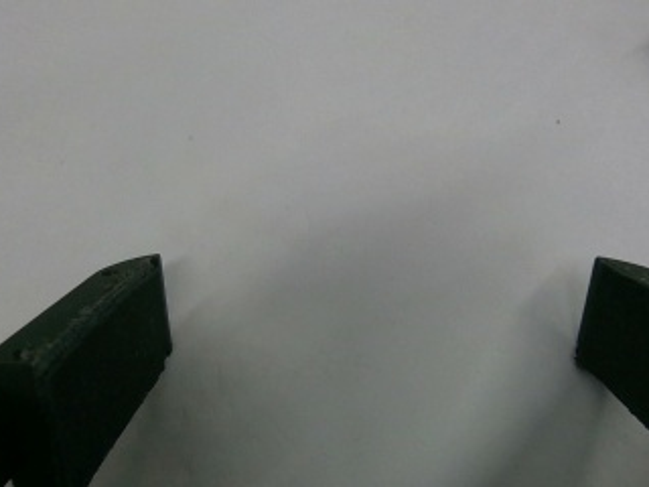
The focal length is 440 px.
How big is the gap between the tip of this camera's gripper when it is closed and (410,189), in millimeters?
25

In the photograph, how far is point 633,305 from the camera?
0.073 m

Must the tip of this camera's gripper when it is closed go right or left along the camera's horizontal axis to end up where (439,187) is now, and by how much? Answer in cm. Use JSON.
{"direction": "right", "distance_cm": 1.8}

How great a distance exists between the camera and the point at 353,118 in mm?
129

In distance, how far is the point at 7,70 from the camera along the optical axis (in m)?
0.144

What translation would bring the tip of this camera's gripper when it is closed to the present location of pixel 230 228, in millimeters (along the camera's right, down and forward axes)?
(-37, -11, 1)

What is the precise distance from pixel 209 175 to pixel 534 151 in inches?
3.57

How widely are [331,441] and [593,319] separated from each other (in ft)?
0.188

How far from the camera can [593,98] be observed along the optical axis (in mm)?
130

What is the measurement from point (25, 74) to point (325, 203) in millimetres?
109

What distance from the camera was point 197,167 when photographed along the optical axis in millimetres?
123

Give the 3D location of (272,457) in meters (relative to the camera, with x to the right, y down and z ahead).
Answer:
(-0.011, 0.044, 0.091)

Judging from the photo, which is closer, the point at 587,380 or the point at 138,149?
the point at 587,380

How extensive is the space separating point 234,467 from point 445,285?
0.202 ft

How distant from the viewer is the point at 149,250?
11.3 centimetres

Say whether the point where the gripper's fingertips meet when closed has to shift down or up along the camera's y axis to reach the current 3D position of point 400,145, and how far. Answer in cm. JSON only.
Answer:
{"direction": "up", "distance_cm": 3.5}

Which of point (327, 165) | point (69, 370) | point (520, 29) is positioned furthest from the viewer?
point (520, 29)

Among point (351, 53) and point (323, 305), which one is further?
point (351, 53)

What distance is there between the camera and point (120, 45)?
0.147 m

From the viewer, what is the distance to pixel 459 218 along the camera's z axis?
0.372 feet

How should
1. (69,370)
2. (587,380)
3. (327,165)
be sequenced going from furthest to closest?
(327,165) > (587,380) > (69,370)

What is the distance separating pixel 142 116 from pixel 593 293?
0.412ft

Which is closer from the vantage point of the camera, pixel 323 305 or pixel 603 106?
pixel 323 305

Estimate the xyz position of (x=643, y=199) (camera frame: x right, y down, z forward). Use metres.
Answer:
(0.085, -0.012, 0.114)

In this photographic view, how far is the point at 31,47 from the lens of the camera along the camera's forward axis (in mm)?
148

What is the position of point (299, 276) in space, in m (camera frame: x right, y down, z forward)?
(-0.006, 0.008, 0.108)

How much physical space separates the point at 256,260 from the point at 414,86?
73 millimetres
